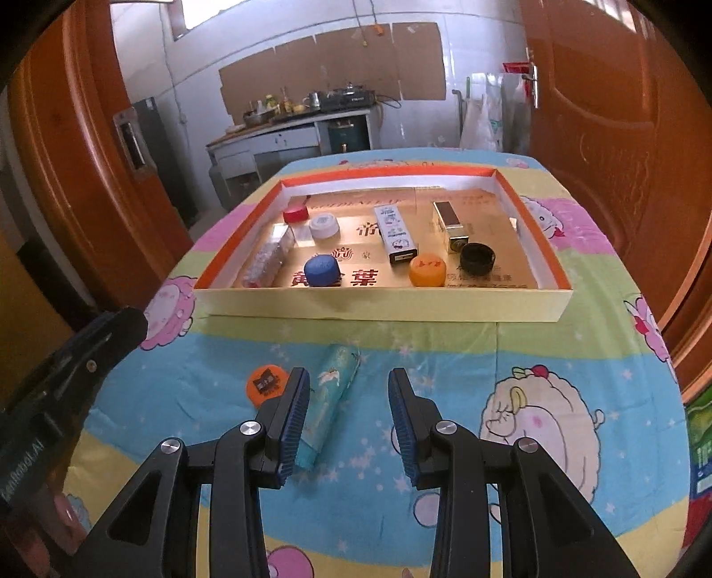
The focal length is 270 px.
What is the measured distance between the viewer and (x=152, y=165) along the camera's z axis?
0.825ft

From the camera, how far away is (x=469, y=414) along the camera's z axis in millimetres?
137

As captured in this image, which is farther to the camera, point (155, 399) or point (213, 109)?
point (213, 109)

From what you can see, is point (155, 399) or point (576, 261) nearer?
point (155, 399)

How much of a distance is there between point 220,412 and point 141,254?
23.9 centimetres

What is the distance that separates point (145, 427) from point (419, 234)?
29.3 centimetres

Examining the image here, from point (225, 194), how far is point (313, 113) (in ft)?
3.50

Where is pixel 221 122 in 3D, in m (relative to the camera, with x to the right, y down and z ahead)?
(-1.160, -1.631, 1.859)

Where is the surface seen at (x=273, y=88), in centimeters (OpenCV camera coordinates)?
(-62.1, -171.6, 161.1)

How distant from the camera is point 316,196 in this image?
357 millimetres

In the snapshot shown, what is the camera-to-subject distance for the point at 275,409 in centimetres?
8.7

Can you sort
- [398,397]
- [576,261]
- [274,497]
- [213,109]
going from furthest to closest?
[213,109] > [576,261] > [274,497] > [398,397]

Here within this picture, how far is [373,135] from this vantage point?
1497 millimetres

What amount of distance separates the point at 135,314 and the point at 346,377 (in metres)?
0.12

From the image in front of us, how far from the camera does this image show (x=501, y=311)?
0.544 ft

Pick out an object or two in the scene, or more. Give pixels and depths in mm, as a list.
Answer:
- dark label (266, 383): 160 mm
- black cap (477, 258): 208 mm
- teal tube (334, 391): 157 mm
- table (579, 356): 141 mm
- kitchen counter (289, 134): 1463 mm
- red cap (296, 214): 302 mm

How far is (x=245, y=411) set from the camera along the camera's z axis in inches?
6.27

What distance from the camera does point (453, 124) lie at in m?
1.59
